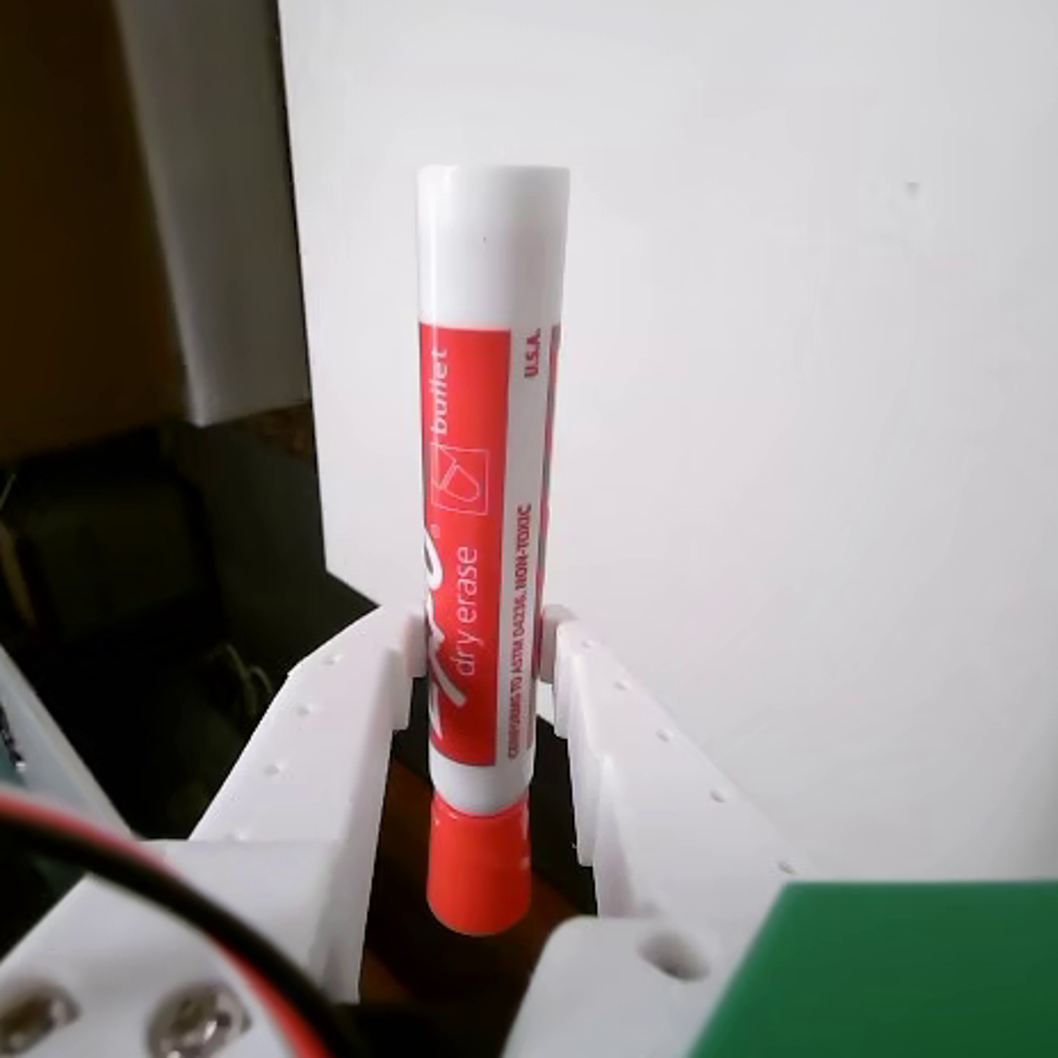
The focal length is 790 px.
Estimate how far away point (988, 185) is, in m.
0.209
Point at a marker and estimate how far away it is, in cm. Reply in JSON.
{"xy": [493, 555], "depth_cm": 13.2}
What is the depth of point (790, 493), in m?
0.280
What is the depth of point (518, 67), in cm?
31.0
